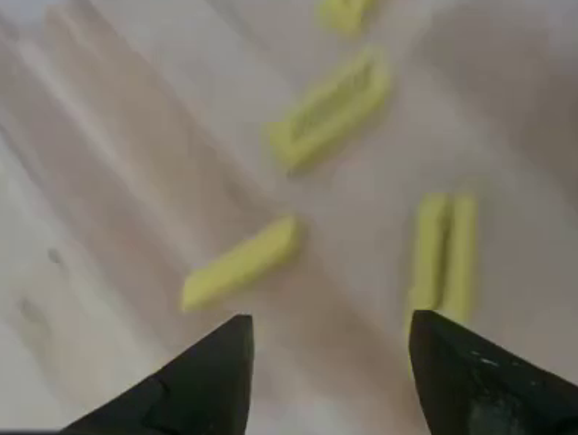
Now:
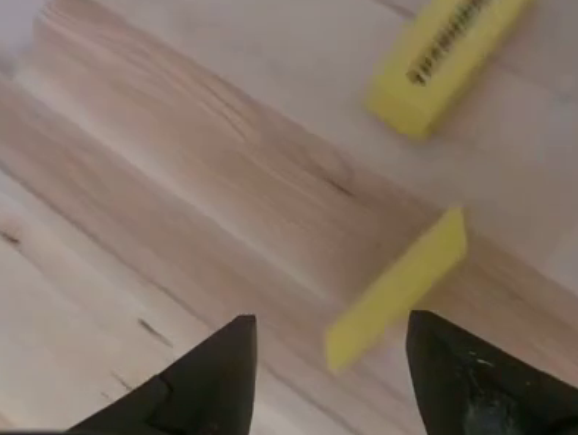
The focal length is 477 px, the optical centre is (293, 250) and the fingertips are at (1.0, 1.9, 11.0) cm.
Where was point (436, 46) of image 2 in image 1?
[311, 120]
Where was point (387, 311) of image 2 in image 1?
[231, 275]
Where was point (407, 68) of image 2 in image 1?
[290, 128]
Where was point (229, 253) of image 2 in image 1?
[137, 215]
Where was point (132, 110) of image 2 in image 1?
[103, 98]
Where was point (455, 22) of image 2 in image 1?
[326, 109]
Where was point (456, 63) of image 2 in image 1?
[321, 134]
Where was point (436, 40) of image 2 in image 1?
[311, 117]
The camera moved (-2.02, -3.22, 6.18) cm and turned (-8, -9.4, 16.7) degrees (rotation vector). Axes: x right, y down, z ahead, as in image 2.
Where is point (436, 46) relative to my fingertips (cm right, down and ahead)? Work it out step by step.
Match in image 1: (311, 120)
Lens distortion: small
Corrected for the turn = (311, 120) rotated by (8, 9.4, -16.7) degrees = (341, 32)
Shift in x = 341 - 436 = -95 px
Pixels from centre = 341 - 293 = 48 px
Depth = (focal length * move right - pixels from centre * move ahead) / shift = (477 * (-2.02) - 48 * 6.18) / (-95) = (-963.54 - 296.64) / (-95) = -1260.18 / (-95) = 13.3 cm
Right of the camera = (x - centre x) * depth / focal length = (436 - 293) * 13.3 / 477 = 4.0 cm
Down from the camera = (y - centre y) * depth / focal length = (46 - 250) * 13.3 / 477 = -5.7 cm
Offset = (right, down, depth) - fingertips = (4.0, -5.7, 13.3) - (1.0, 1.9, 11.0) = (3.0, -7.6, 2.3) cm
Between the fingers? no
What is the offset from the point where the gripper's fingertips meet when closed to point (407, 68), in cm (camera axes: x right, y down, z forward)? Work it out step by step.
Match in image 1: (290, 128)
Lens distortion: small
Corrected for the turn = (290, 128) rotated by (8, 9.4, -16.7) degrees = (322, 48)
Shift in x = 322 - 407 = -85 px
Pixels from centre = 322 - 293 = 29 px
Depth = (focal length * move right - pixels from centre * move ahead) / shift = (477 * (-2.02) - 29 * 6.18) / (-85) = (-963.54 - 179.22) / (-85) = -1142.76 / (-85) = 13.4 cm
Right of the camera = (x - centre x) * depth / focal length = (407 - 293) * 13.4 / 477 = 3.2 cm
Down from the camera = (y - centre y) * depth / focal length = (68 - 250) * 13.4 / 477 = -5.1 cm
Offset = (right, down, depth) - fingertips = (3.2, -5.1, 13.4) - (1.0, 1.9, 11.0) = (2.2, -7.0, 2.4) cm
Between the fingers? no
